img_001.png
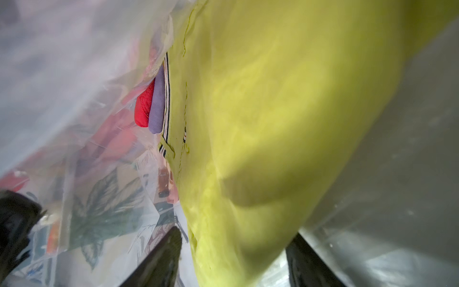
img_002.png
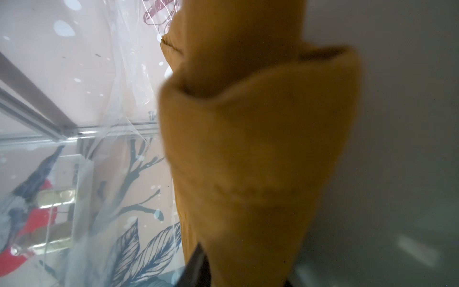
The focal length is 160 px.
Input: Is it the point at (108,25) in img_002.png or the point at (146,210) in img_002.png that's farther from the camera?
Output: The point at (146,210) in img_002.png
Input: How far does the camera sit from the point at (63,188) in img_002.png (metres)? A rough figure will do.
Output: 0.43 meters
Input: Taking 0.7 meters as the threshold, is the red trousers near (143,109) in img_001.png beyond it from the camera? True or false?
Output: False
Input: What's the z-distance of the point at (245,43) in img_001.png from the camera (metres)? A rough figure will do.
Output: 0.08 meters
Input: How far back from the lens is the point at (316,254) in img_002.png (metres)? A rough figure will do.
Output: 0.07 meters
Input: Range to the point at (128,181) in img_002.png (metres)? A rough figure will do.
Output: 0.57 meters
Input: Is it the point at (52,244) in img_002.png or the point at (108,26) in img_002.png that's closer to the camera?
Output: The point at (108,26) in img_002.png
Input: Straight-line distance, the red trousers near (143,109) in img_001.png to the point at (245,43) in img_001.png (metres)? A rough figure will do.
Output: 0.39 meters
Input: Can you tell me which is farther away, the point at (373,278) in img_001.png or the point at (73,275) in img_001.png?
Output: The point at (73,275) in img_001.png
